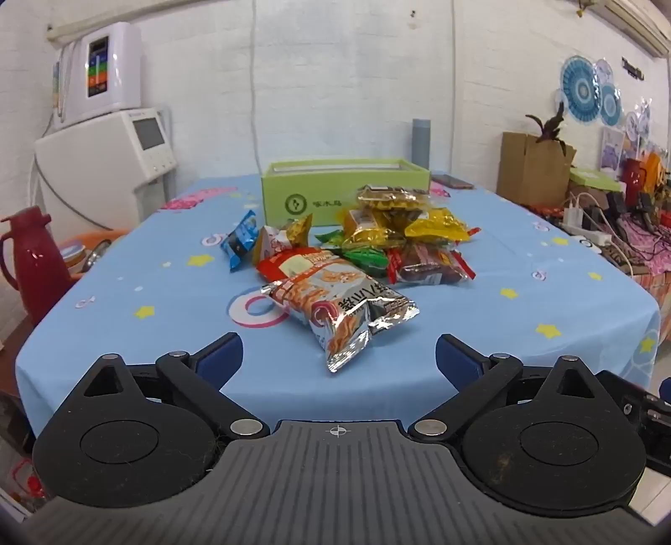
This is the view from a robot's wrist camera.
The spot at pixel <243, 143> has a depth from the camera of 93.5 cm.
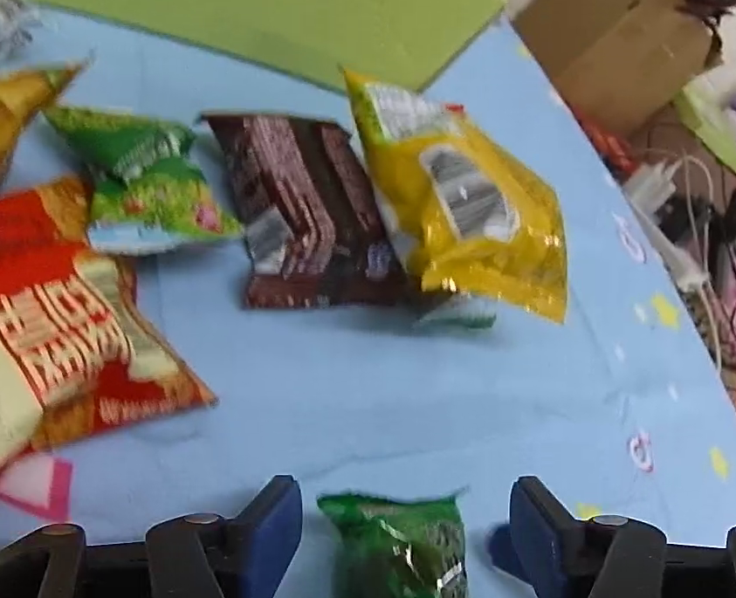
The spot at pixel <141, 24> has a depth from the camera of 25.9 cm.
